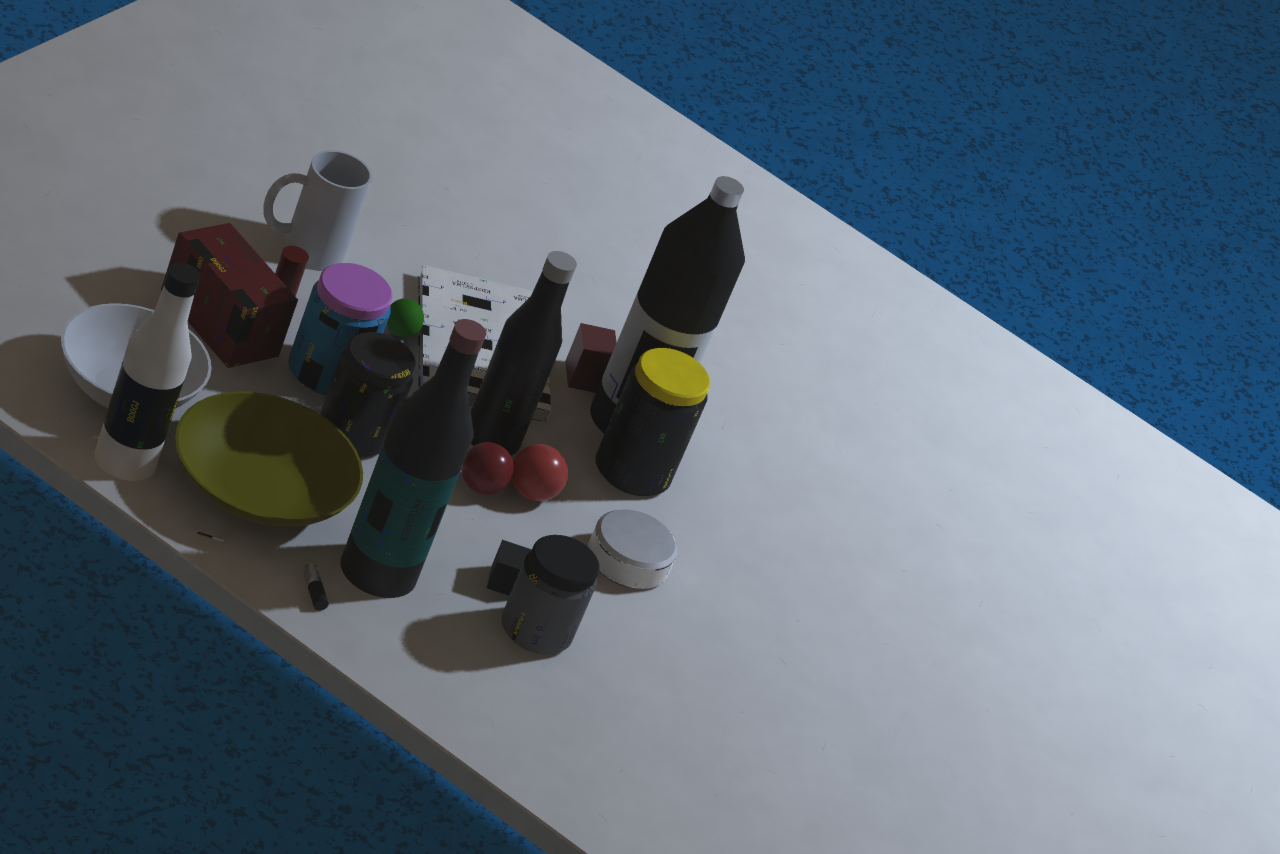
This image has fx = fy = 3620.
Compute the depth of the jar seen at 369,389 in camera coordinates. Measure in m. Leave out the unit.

3.5

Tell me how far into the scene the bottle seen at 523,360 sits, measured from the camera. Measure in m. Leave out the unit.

3.6

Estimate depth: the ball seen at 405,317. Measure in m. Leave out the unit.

3.7

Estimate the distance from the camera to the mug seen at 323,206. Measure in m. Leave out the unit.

3.7

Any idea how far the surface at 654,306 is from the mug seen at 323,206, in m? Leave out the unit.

0.4

